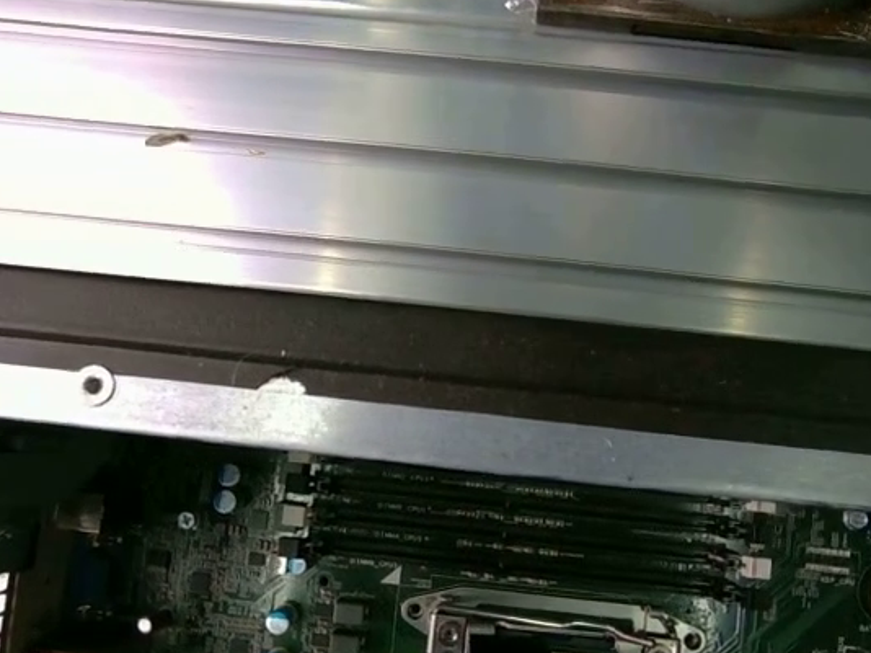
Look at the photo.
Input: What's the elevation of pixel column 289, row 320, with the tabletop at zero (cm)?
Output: around 17.9 centimeters
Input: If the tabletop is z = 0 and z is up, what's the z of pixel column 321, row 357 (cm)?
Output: around 17.9 centimeters
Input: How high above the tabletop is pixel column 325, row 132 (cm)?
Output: around 0.0 centimeters
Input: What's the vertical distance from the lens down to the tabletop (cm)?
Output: around 25.4 centimeters
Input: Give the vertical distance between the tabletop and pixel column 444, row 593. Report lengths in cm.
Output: around 3.5 centimeters
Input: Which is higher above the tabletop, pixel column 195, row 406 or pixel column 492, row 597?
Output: pixel column 195, row 406
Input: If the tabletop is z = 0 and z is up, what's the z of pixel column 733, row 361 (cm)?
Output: around 17.9 centimeters
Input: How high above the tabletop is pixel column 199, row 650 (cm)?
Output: around 3.7 centimeters
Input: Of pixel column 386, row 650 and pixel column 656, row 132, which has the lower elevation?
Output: pixel column 656, row 132
